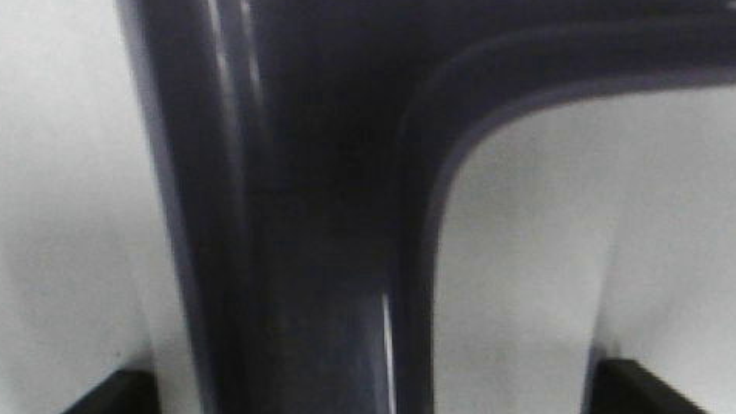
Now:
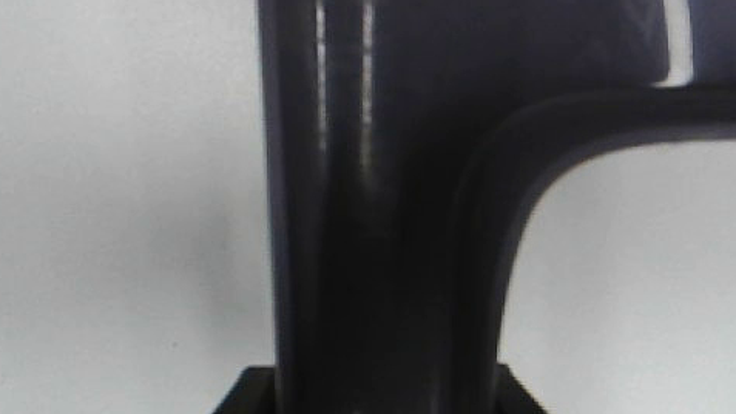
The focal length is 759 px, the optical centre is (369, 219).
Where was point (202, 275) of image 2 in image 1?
[142, 278]
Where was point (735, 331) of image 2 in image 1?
out of view
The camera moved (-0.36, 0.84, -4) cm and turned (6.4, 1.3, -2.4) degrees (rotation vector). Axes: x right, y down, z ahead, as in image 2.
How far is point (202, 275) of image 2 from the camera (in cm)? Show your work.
In image 1: (142, 278)
Lens distortion: small
With the camera's turn undone = (142, 278) rotated by (-6.4, -1.3, 2.4) degrees = (116, 355)
Shift in x = 116 - 202 = -86 px
Pixels from centre = 116 - 369 = -253 px
Depth = (focal length · move right - pixels from centre · move ahead) / shift = (759 · (-0.36) - (-253) · (-4)) / (-86) = (-273.24 - 1012) / (-86) = -1285.24 / (-86) = 14.9 cm
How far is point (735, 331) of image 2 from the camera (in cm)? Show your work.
In image 1: out of view, so can't triangulate
Depth ≈ 15.5 cm
